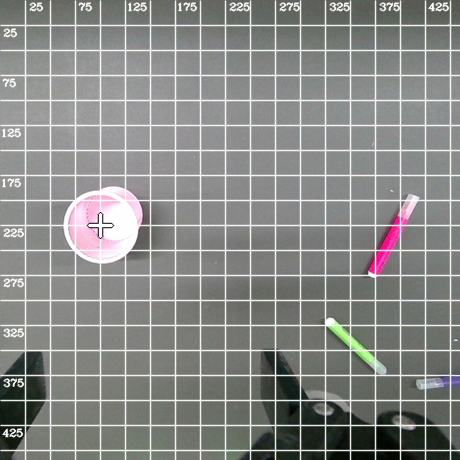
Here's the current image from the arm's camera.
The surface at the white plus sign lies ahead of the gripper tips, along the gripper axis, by 38 centimetres.
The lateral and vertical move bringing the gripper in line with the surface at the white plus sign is 10 centimetres left and 4 centimetres up.
